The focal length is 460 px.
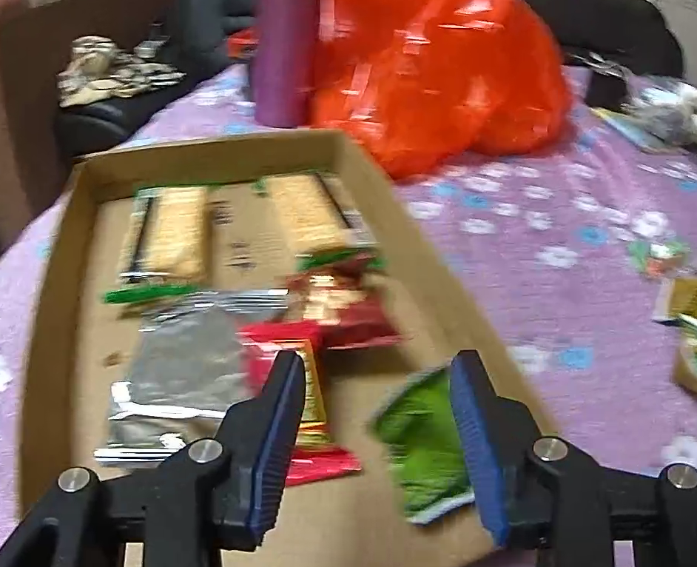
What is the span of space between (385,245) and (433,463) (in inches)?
6.07

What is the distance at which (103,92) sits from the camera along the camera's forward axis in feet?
3.532

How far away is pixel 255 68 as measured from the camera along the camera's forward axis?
39.3 centimetres

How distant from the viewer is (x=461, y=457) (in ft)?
0.539

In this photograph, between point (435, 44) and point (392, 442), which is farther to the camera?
point (435, 44)

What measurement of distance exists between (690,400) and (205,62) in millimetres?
1643

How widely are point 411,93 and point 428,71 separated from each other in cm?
2.3

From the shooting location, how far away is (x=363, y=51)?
1.318 ft

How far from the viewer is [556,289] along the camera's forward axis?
0.880 feet

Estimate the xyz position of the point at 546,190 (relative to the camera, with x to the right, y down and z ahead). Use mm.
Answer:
(164, -75, 347)

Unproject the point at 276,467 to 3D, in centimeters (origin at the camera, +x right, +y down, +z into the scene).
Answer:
(-1.4, 3.6, 8.4)

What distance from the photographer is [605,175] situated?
14.35 inches

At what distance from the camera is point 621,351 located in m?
0.230

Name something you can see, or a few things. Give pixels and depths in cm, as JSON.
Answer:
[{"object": "cardboard tray", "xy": [63, 278], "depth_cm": 22.3}]

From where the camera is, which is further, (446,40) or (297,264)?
(446,40)

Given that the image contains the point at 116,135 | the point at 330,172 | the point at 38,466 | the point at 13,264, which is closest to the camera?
the point at 38,466

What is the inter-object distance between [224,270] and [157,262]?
43 millimetres

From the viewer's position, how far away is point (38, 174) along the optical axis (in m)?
1.112
